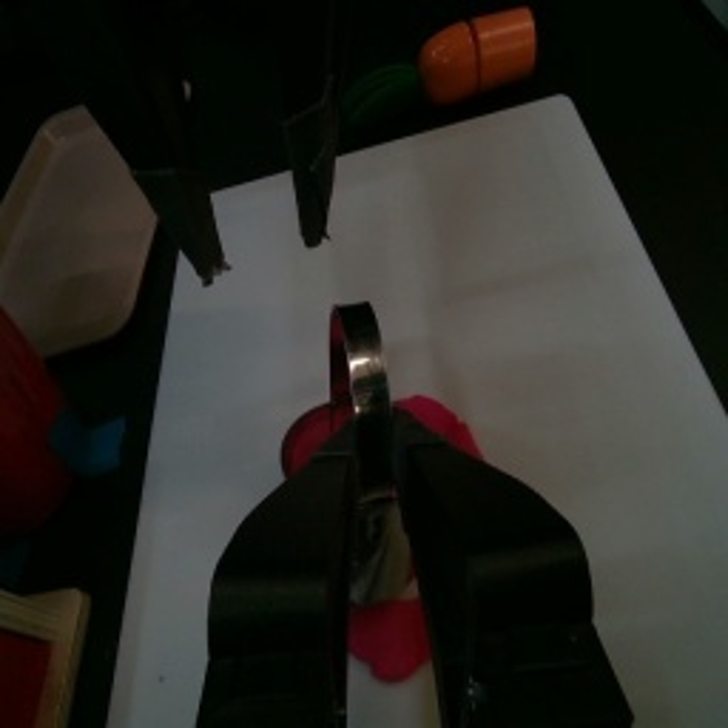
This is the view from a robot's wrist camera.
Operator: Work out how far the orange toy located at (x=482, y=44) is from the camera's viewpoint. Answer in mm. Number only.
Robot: 310
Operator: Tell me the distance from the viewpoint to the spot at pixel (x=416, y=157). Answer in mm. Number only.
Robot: 311
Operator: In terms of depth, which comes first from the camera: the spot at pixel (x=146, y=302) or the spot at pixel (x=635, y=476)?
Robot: spot at pixel (x=635, y=476)
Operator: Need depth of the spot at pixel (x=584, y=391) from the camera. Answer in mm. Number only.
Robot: 216
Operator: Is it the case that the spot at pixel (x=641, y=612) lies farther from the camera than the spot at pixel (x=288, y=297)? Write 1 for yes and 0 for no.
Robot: 0
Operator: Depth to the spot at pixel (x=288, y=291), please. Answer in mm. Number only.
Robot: 277
